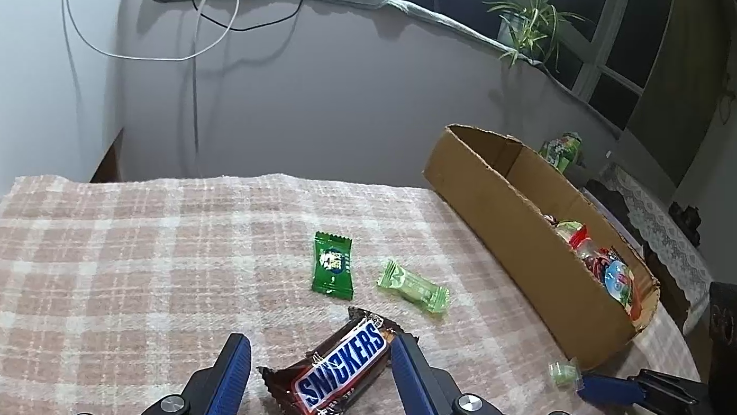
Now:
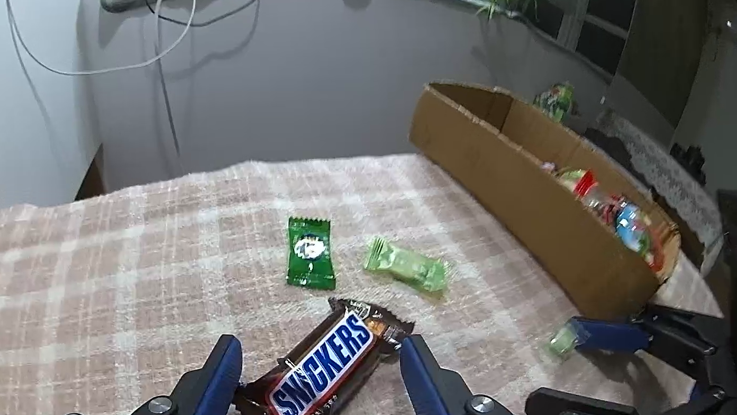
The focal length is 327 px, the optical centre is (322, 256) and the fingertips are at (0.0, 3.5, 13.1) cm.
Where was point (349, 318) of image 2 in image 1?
[368, 325]
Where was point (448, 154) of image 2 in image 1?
[459, 195]
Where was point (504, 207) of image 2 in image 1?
[503, 248]
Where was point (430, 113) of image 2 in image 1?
[447, 154]
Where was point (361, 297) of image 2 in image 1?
[373, 310]
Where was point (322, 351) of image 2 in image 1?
[345, 350]
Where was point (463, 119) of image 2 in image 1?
[476, 164]
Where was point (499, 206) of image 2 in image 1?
[498, 246]
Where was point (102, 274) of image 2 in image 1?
[137, 256]
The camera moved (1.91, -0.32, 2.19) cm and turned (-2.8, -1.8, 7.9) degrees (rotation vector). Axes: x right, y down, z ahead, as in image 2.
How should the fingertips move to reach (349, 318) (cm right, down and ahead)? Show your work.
In image 1: (368, 325)
Lens distortion: small
Corrected for the turn = (368, 325) rotated by (2.8, 1.8, -7.9) degrees = (386, 301)
Disparity in x = 386 - 349 = 37 px
Pixels from centre = 386 - 322 = 64 px
Depth = (focal length · move right - pixels from centre · move ahead) / disparity = (327 · 1.91 - 64 · 2.19) / 37 = (624.57 - 140.16) / 37 = 484.41 / 37 = 13.1 cm
Right of the camera = (x - centre x) · depth / focal length = (349 - 322) · 13.1 / 327 = 1.1 cm
Down from the camera = (y - centre y) · depth / focal length = (318 - 256) · 13.1 / 327 = 2.5 cm
Offset = (right, down, depth) - fingertips = (1.1, 2.5, 13.1) - (0.0, 3.5, 13.1) = (1.1, -1.0, 0.0) cm
Would the fingertips close on that exact spot? yes
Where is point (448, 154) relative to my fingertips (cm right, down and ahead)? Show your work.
In image 1: (459, 195)
Lens distortion: too large to triangulate
Depth by eye ≈ 24.7 cm
Right of the camera ≈ 10.5 cm
Down from the camera ≈ -8.5 cm
Offset = (right, down, depth) - fingertips = (10.5, -8.5, 24.7) - (0.0, 3.5, 13.1) = (10.5, -12.0, 11.6) cm
Would the fingertips close on that exact spot? no
